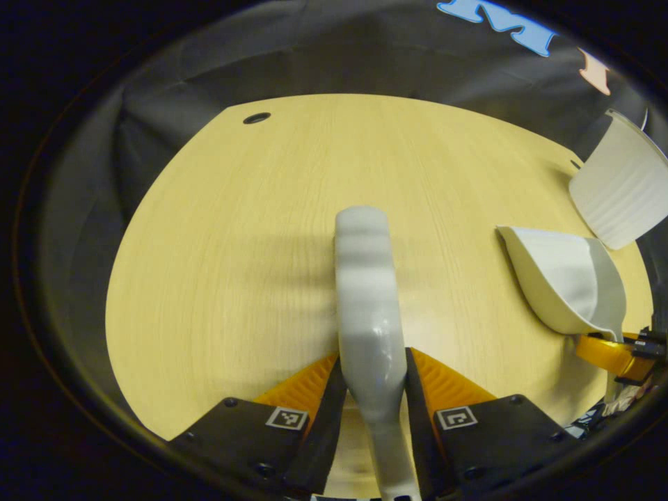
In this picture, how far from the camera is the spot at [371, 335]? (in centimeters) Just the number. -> 10.0
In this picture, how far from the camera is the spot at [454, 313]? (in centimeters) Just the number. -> 15.9
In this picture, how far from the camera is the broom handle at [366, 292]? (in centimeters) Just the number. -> 11.1
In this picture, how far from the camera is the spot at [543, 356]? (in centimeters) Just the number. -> 12.1
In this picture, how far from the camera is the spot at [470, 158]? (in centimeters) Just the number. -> 25.9
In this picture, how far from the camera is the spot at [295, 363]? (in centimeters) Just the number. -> 14.7
